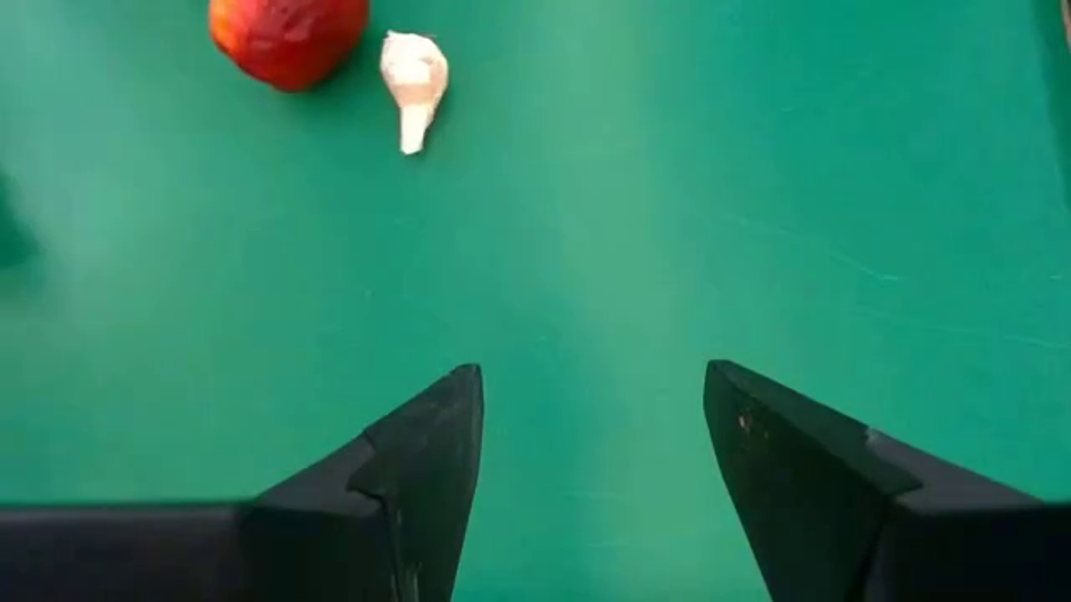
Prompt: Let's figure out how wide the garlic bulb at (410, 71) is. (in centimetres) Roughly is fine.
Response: 3 centimetres

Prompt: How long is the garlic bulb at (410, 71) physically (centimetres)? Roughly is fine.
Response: 7 centimetres

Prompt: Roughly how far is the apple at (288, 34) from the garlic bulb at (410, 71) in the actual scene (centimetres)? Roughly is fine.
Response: 7 centimetres

